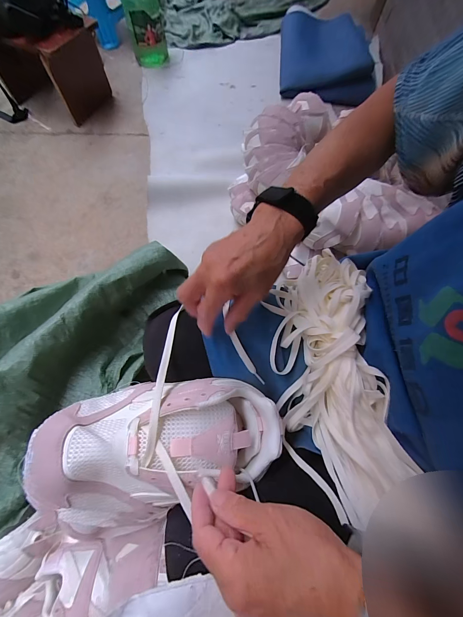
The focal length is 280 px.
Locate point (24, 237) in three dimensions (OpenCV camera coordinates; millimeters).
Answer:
(-717, -247, 957)

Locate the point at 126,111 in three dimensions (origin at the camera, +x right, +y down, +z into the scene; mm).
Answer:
(-480, -899, 1258)

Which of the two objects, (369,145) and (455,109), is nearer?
(455,109)

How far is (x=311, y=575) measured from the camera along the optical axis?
160mm

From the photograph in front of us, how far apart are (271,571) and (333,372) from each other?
0.636ft

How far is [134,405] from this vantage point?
0.297m

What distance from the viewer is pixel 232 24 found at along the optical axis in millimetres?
1553

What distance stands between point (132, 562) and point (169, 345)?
298 millimetres

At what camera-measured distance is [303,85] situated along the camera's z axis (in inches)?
50.91

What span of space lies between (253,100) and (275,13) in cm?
85.2

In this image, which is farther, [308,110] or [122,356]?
[308,110]

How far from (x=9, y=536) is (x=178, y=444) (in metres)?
0.488

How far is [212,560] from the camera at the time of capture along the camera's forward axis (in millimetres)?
183

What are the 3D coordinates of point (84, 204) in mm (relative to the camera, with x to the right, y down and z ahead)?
(-536, -377, 1004)

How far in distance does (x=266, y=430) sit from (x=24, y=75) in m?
1.736

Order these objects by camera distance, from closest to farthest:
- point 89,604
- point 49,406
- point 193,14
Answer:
point 89,604 < point 49,406 < point 193,14

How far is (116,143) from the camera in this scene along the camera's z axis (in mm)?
1177

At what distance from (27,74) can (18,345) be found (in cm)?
136.7

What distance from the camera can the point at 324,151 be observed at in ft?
0.903

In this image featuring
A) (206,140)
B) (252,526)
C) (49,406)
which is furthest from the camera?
(206,140)

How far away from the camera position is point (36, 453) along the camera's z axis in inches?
9.85

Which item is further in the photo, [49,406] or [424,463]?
[49,406]

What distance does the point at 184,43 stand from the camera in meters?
1.545
